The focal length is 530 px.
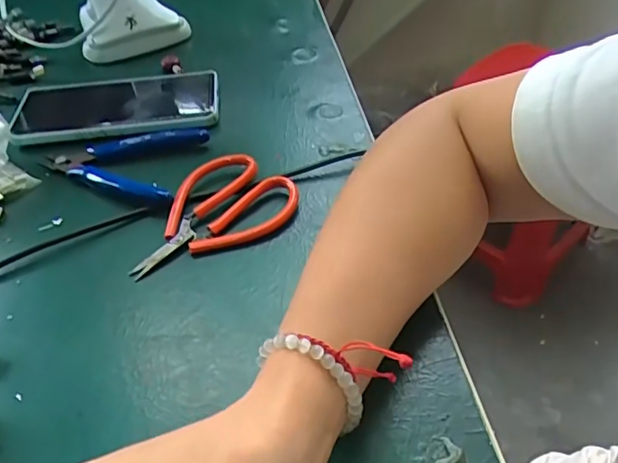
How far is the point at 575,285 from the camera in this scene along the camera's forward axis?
109.5 cm

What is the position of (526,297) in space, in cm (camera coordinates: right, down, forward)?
(46.1, 14.0, 113.4)

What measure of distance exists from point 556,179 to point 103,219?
27.7 cm

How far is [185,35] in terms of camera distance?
56.0 cm

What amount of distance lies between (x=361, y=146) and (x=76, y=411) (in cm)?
25.6

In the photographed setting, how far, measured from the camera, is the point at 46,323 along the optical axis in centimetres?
30.1

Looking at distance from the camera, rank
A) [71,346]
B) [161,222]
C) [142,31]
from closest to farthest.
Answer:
[71,346], [161,222], [142,31]

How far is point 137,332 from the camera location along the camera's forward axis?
0.286 m

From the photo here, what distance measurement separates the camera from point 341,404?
209mm

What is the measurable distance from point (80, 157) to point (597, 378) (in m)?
1.057

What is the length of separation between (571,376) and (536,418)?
11.2 cm

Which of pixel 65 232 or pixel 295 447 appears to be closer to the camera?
pixel 295 447

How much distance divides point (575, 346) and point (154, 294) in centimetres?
104.6

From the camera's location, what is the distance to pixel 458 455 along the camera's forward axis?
231mm

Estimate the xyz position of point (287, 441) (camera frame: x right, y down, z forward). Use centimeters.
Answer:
(-0.7, 7.1, 18.0)

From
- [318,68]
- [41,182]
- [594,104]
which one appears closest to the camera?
[594,104]

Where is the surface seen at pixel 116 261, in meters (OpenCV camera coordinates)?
(-0.119, 0.019, 0.331)

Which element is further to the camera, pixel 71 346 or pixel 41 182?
pixel 41 182

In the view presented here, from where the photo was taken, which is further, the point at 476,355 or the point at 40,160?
the point at 476,355

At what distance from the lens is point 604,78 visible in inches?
8.80

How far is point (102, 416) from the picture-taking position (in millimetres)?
254

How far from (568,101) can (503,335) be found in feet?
3.285

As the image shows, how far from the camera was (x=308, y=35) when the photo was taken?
559 mm
